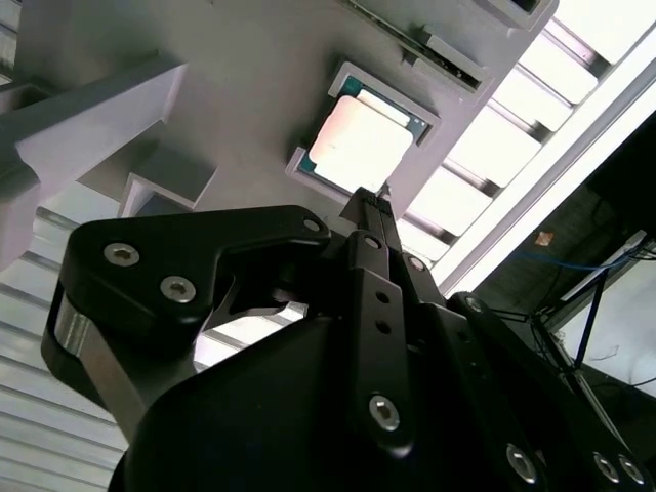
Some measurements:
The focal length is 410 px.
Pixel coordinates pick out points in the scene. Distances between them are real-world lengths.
From the spot at (98, 196), how far is the spot at (58, 262)? Answer: 0.068 m.
What distance separates the spot at (24, 308) from the camera? Answer: 0.297 m.
i need the depth for the spot at (98, 196) Answer: 0.247 m.
From this vantage point, how far off is the spot at (136, 191)? Answer: 0.201 m.
what is distance of the spot at (58, 262) to the camera Answer: 0.276 m.
